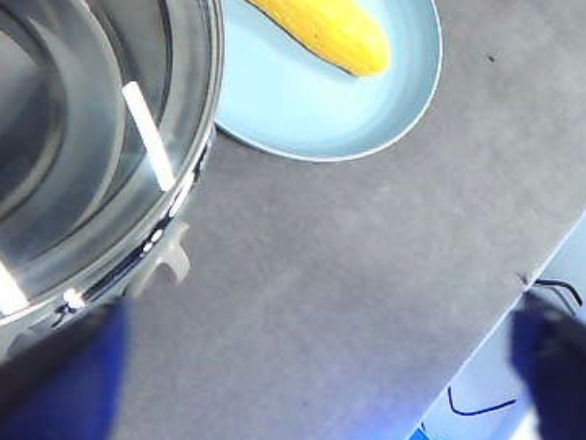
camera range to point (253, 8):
46.5 cm
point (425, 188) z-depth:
48.2 cm
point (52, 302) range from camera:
25.7 cm
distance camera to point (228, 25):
45.6 cm
